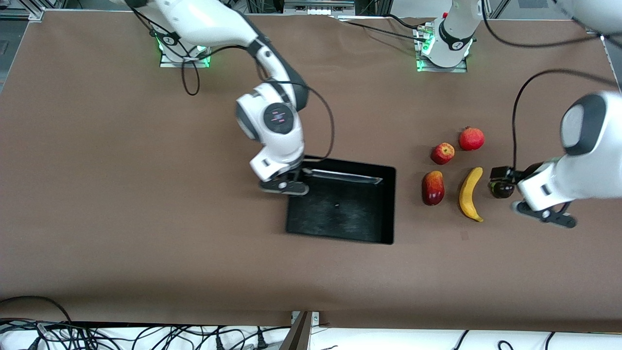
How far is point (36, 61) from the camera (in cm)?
126.5
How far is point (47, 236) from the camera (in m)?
1.044
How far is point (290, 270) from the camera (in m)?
1.010
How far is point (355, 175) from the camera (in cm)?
106.6
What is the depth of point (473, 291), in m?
0.988
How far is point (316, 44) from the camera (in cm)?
127.9
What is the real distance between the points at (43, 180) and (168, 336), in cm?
71.3
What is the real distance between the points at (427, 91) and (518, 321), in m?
0.827
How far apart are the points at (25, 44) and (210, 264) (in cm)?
121.0
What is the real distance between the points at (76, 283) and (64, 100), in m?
0.688
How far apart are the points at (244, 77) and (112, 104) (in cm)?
51.1
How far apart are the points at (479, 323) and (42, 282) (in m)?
1.361
